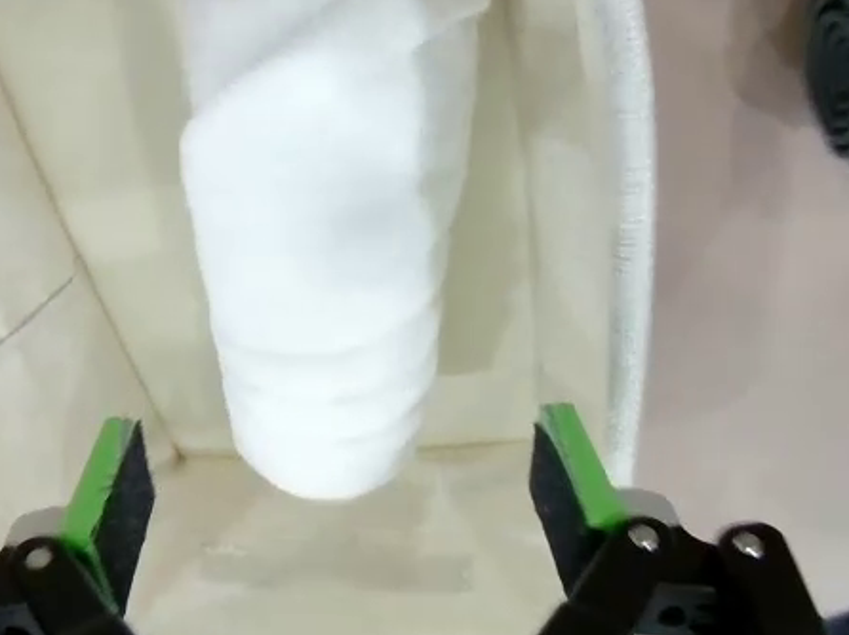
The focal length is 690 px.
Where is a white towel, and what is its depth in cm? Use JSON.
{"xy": [324, 189], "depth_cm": 18.4}
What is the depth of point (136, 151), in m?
0.267
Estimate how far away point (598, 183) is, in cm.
11.6
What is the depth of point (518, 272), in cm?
27.0
